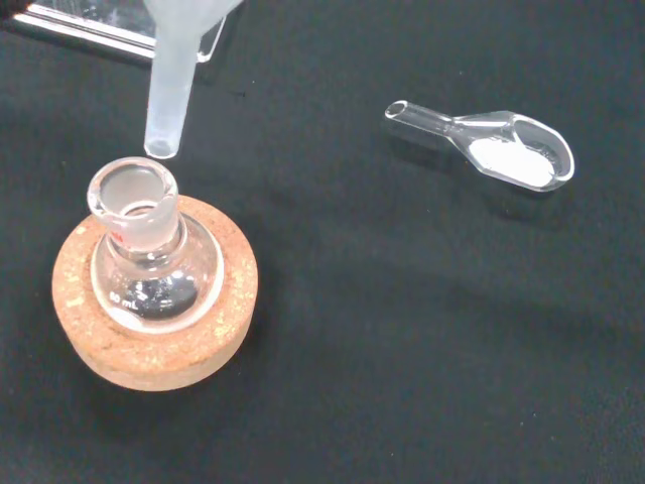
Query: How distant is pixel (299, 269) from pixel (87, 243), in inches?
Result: Around 4in.
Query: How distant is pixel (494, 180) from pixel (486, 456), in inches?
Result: Around 7in.
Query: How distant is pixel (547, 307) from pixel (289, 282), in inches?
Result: Around 6in.
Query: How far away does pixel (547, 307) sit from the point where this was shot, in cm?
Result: Estimated at 36cm.
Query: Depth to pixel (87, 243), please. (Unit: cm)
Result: It's about 29cm away.
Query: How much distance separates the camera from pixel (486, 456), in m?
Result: Close to 0.32m.
